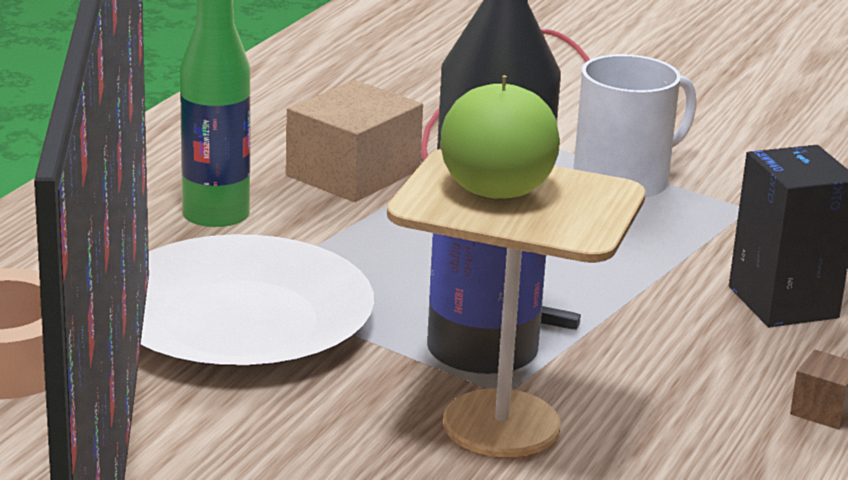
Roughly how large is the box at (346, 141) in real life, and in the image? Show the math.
Real size ≈ 12.6 cm
Edge pixels: (286, 141), (421, 141)
Size in the image = 421 - 286 = 135 px
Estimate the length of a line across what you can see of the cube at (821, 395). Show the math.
Real size ≈ 5.3 cm
Edge pixels: (817, 422), (828, 353)
Size in the image = sqrt((828 - 817)^2 + (422 - 353)^2) = 70 px
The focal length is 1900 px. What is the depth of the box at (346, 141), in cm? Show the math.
Distance from the camera = focal length * real size / size in the image = 1900 * 12.6 / 135 = 177.3 cm
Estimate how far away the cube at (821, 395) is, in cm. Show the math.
Distance from the camera = focal length * real size / size in the image = 1900 * 5.3 / 70 = 143.9 cm
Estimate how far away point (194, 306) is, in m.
1.521
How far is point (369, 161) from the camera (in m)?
1.709
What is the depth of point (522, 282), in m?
1.428
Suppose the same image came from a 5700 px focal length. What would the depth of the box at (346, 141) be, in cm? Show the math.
Distance from the camera = focal length * real size / size in the image = 5700 * 12.6 / 135 = 532.0 cm
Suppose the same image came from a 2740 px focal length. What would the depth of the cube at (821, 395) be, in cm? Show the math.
Distance from the camera = focal length * real size / size in the image = 2740 * 5.3 / 70 = 207.5 cm
